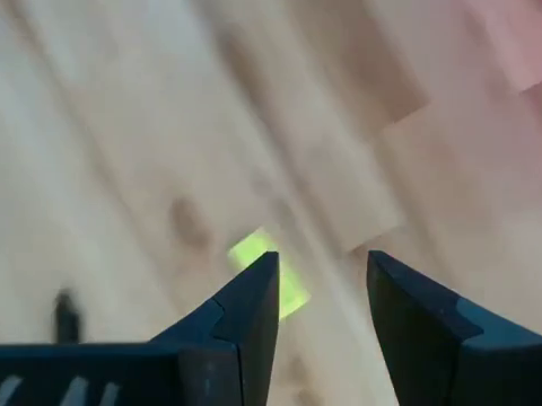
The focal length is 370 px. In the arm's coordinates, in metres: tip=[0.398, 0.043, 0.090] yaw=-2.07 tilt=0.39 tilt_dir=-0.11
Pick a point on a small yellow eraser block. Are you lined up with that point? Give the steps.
Small yellow eraser block: pixel (256, 244)
Where the gripper would land: (337, 239)
Error right in the picture ~ -0.045 m
Error up in the picture ~ -0.004 m
Picture right, in the arm's axes = (cos(yaw), sin(yaw)) = (cos(-2.07), sin(-2.07)) = (-0.479, -0.878)
Picture up, in the arm's axes = (-sin(yaw), cos(yaw)) = (0.878, -0.479)
Move = error right * picture right + error up * picture up = -0.045 * (-0.479, -0.878) + (-0.004) * (0.878, -0.479) = (0.018, 0.041) m
New position = tip + move = (0.398, 0.043) + (0.018, 0.041) = (0.416, 0.084) m
Distance to move = sqrt(0.018**2 + 0.041**2) = 0.045 m
Lined up (within 0.02 m)? 0.045 >= 0.02, so no
